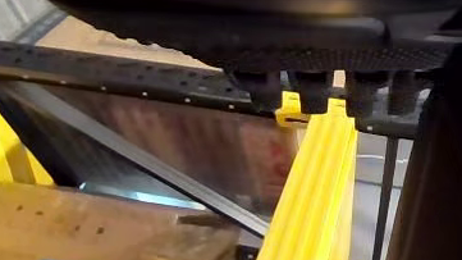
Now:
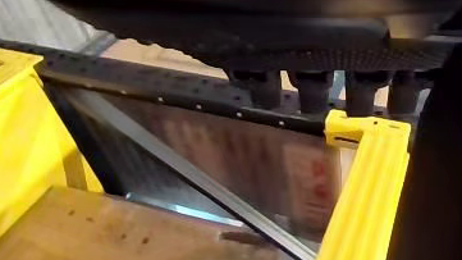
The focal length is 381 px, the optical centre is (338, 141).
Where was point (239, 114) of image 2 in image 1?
[188, 100]
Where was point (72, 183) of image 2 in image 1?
[18, 178]
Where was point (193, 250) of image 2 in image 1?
[150, 236]
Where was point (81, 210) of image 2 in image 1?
[30, 205]
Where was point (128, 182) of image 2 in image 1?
[81, 172]
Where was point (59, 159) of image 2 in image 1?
[2, 154]
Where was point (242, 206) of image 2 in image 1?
[201, 190]
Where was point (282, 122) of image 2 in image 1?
[231, 105]
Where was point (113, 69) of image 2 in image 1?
[49, 59]
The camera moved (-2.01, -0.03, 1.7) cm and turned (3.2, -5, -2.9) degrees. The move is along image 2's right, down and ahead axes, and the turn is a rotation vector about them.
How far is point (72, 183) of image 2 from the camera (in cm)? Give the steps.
In image 1: (18, 178)
Lens distortion: small
With the camera's turn undone = (18, 178) rotated by (-3.2, 5, 2.9) degrees = (68, 182)
Parallax in x = 68 − 72 = -4 px, too small to triangulate
Depth ≈ 63.0 cm
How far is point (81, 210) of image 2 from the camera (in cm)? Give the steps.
In image 1: (30, 205)
Lens distortion: small
With the camera's turn undone = (30, 205) rotated by (-3.2, 5, 2.9) degrees = (76, 208)
Parallax in x = 76 − 81 = -5 px, too small to triangulate
Depth ≈ 56.4 cm
